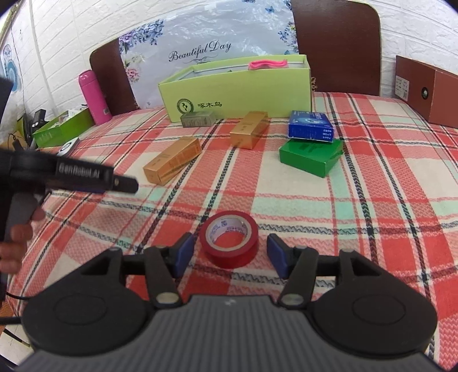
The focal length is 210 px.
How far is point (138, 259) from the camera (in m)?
0.087
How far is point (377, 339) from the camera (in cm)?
3.2
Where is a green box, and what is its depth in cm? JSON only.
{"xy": [312, 156], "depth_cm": 21.9}
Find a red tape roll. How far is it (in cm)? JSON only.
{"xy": [230, 239], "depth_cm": 15.1}
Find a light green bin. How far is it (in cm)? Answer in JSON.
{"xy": [240, 96], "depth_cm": 33.5}
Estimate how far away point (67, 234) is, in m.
0.209
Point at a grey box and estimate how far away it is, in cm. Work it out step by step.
Pixel: (198, 119)
Edges: (180, 120), (216, 118)
Apparent size = √((216 - 180)² + (120 - 118)²) = 36 px
True size ≈ 6.6 cm
Depth = focal length · true size / apparent size = 210 · 6.6 / 36 = 38.5 cm
